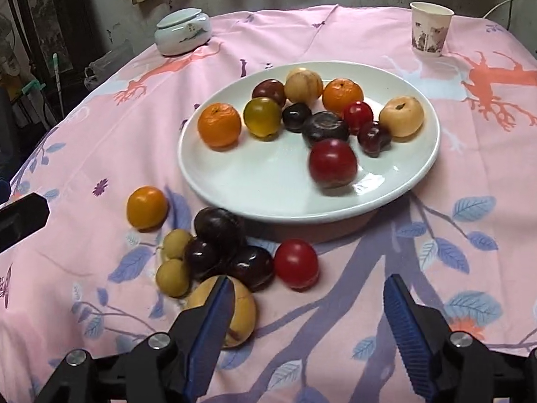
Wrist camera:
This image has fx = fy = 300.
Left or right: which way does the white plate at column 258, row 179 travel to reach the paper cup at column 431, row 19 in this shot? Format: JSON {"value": "right"}
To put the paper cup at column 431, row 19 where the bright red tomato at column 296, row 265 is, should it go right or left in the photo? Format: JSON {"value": "left"}
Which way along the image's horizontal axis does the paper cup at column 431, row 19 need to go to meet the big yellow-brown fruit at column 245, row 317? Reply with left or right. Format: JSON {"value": "left"}
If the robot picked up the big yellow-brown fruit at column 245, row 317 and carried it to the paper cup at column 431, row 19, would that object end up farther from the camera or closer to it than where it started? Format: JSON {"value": "farther"}
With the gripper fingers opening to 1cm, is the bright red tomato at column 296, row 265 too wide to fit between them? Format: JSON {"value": true}
